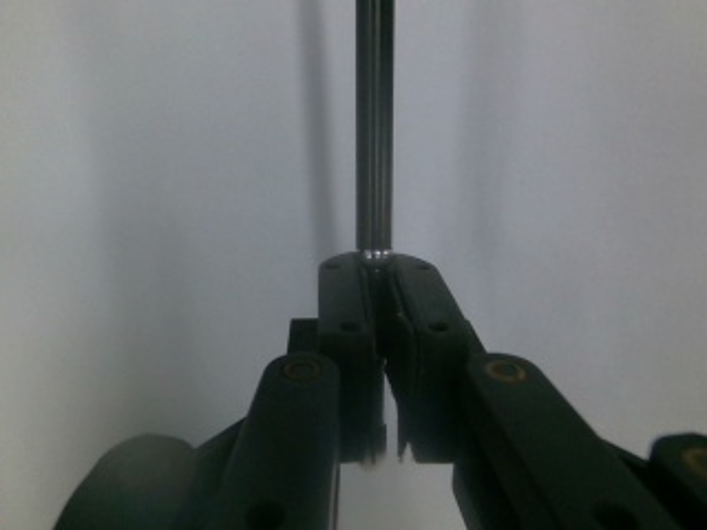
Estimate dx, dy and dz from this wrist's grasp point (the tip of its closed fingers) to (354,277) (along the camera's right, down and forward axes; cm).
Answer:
(-0.3, -0.4, -2.8)

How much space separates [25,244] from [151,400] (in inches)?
2.61

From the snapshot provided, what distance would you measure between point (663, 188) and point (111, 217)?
0.577 ft

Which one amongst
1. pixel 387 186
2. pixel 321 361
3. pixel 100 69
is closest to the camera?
pixel 321 361

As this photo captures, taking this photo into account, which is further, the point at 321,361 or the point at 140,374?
the point at 140,374

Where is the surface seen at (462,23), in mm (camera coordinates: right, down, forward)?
(34, -75, 150)

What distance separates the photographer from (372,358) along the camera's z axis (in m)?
0.068

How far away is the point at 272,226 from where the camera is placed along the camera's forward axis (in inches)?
6.04

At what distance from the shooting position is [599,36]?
151 mm

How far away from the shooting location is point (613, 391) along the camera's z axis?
0.518 feet

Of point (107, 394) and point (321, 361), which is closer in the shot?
point (321, 361)

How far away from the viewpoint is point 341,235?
154 millimetres

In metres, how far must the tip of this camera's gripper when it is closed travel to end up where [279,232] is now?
0.052

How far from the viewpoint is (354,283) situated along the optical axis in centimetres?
8.2

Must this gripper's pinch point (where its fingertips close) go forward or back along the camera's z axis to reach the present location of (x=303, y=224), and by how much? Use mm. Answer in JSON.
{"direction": "forward", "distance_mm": 41}

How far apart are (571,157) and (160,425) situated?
0.520 ft

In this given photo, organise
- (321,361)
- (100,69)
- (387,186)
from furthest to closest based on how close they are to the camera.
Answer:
(100,69)
(387,186)
(321,361)

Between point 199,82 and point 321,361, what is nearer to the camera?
point 321,361

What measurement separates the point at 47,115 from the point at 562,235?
169mm

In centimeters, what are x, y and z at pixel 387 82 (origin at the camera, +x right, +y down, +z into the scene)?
(0.6, -3.4, 9.0)

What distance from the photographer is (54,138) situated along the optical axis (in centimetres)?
15.0

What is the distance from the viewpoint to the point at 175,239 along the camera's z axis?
15.3 cm

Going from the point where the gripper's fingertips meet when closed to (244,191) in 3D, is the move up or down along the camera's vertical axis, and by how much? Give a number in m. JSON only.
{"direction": "up", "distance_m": 0.030}

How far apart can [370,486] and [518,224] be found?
0.098 m

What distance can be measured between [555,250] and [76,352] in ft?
0.524

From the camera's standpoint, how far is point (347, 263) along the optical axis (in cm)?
9.0

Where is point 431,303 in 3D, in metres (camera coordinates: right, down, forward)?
(0.012, 0.006, 0.076)
